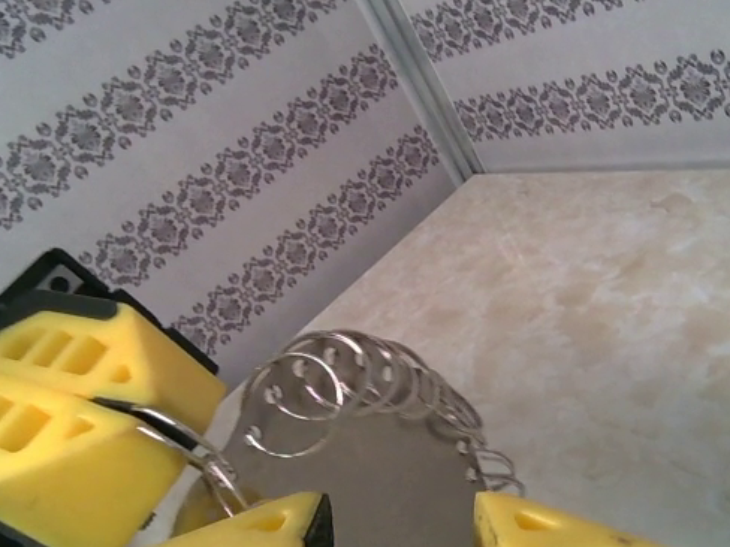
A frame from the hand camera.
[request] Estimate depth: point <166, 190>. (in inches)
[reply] 29.2
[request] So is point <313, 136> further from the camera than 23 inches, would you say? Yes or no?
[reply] Yes.
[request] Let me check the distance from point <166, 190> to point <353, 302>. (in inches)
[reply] 10.7
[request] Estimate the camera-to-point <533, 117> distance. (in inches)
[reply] 30.6
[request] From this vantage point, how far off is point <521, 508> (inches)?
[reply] 3.2
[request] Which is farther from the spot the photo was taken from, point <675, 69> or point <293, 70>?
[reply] point <293, 70>
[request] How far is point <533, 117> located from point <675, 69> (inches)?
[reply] 8.5
